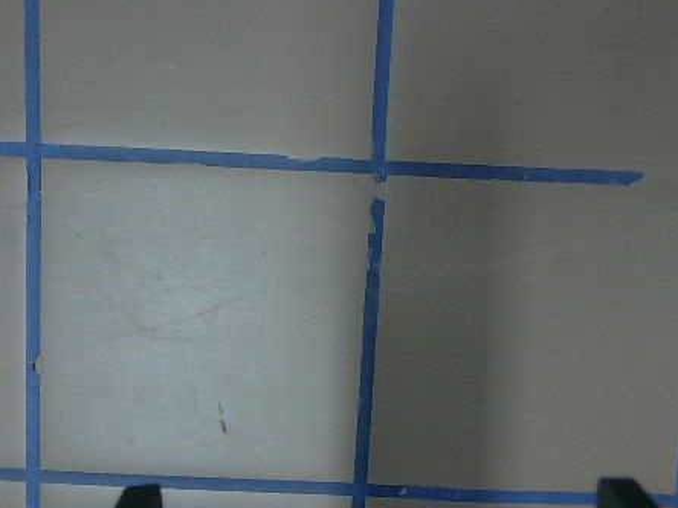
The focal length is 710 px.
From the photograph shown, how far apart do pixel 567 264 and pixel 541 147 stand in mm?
86

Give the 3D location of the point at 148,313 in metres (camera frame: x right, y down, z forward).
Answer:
(-0.137, 0.043, 0.506)

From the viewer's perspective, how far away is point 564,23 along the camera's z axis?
485 mm

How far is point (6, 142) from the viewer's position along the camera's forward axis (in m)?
0.484

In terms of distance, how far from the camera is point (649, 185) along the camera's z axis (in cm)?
50.4

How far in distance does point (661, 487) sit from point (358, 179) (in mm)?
325

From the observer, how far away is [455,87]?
19.25 inches

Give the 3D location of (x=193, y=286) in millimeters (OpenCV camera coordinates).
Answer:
(-104, 23, 504)

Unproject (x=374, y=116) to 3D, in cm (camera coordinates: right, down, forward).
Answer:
(2.5, -9.5, 49.0)

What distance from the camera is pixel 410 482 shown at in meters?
0.531

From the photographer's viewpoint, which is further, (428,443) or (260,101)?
(428,443)

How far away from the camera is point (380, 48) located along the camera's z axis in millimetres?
483

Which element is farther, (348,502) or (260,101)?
(348,502)

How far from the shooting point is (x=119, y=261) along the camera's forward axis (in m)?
0.499

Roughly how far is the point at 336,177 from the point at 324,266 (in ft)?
0.209

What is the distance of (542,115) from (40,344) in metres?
0.392

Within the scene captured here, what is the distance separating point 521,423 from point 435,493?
82 millimetres

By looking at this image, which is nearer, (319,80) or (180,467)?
(319,80)

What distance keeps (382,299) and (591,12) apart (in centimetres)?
24.4

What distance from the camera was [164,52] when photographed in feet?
1.571

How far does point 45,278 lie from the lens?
0.500m
